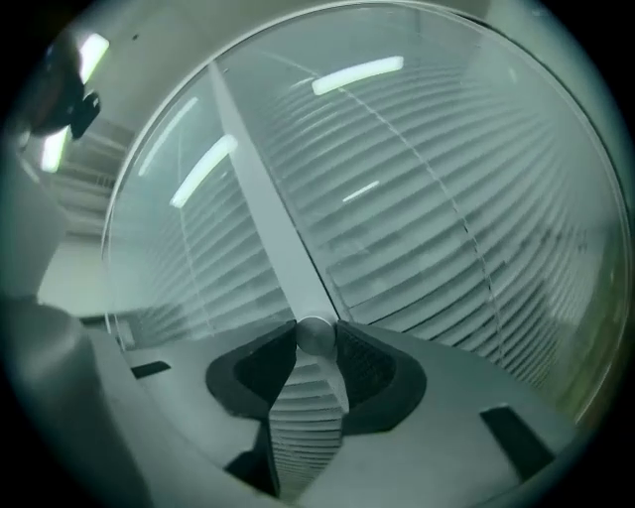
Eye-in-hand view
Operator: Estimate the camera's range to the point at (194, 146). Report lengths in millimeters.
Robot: ~276 mm
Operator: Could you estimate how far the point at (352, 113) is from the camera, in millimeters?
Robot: ~194 mm
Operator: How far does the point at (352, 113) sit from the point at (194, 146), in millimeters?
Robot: ~391 mm
